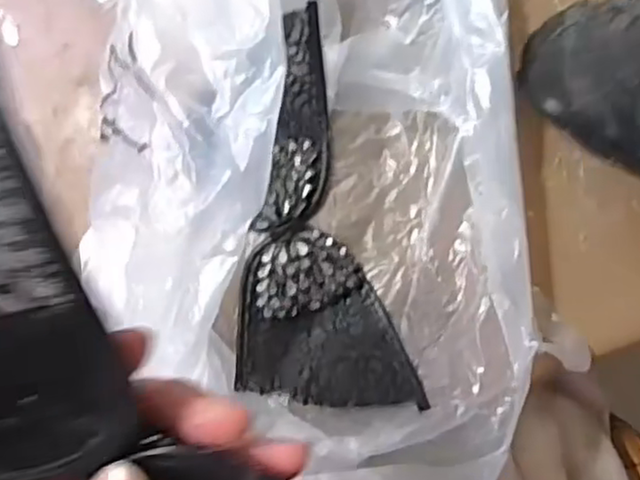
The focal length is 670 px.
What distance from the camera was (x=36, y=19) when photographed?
15.03 inches

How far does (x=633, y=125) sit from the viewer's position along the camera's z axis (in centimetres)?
32.1

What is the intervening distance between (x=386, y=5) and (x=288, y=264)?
141mm

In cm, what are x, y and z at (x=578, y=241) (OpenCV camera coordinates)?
(13.7, 0.1, 35.4)

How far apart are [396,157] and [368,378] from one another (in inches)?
4.66

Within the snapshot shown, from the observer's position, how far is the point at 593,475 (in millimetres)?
489

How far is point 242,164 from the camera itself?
0.266 metres

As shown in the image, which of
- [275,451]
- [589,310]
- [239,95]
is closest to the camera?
[275,451]

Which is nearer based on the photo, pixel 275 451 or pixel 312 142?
pixel 275 451

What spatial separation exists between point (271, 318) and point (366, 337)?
0.052 metres

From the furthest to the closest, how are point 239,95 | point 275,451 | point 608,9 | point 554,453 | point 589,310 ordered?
point 554,453
point 589,310
point 608,9
point 239,95
point 275,451

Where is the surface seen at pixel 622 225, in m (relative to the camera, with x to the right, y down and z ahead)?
(0.159, -0.007, 0.351)

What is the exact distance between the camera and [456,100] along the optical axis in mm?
306

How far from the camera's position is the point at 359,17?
351 mm

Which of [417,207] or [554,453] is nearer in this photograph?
[417,207]

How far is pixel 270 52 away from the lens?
26.9cm

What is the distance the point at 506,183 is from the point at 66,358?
216 mm

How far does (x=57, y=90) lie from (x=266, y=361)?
0.196 meters

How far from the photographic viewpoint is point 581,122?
332 millimetres

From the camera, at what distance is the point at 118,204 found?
0.997 feet

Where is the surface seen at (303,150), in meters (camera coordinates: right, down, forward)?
(-0.009, -0.048, 0.357)

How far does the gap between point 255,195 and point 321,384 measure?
0.380 ft

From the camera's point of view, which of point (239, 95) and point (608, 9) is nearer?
point (239, 95)
